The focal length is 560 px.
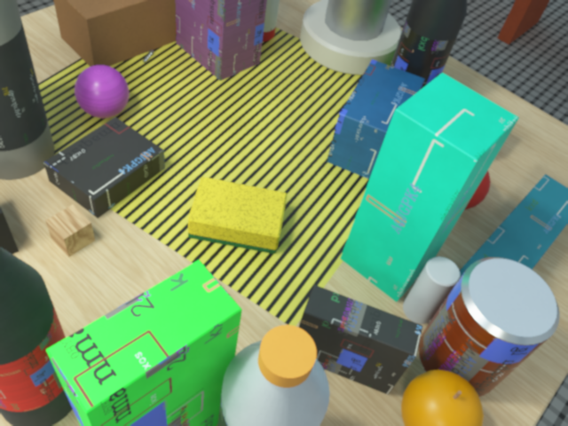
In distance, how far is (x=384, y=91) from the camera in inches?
23.90

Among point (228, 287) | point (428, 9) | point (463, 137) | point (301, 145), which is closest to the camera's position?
point (463, 137)

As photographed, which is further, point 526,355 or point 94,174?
point 94,174

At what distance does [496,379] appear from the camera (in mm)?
442

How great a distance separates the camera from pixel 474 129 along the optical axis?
398 millimetres

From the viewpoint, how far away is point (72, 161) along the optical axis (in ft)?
1.78

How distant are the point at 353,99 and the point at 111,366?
1.328 ft

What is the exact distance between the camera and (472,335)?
41.0 cm

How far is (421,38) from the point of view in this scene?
1.996ft

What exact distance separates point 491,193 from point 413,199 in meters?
0.24

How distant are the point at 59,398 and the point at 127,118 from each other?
1.096ft

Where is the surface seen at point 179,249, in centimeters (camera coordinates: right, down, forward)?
(-9.9, 3.5, 53.1)

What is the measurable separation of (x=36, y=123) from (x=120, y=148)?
7.9cm

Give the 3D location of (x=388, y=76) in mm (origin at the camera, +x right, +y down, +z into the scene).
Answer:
(116, -152, 625)

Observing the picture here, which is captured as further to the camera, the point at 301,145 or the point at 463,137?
the point at 301,145

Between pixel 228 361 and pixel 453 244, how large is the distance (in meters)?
0.32

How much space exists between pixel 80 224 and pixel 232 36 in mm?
293

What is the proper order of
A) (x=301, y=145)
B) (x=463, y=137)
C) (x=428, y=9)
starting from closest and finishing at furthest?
(x=463, y=137), (x=428, y=9), (x=301, y=145)

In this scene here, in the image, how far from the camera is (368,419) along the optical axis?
1.486 ft

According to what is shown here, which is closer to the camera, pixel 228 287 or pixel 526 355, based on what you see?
pixel 526 355

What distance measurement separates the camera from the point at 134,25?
0.67 metres

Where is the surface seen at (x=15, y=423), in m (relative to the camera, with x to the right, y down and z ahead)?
(-0.195, 0.153, 0.406)

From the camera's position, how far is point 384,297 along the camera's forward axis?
0.53 meters
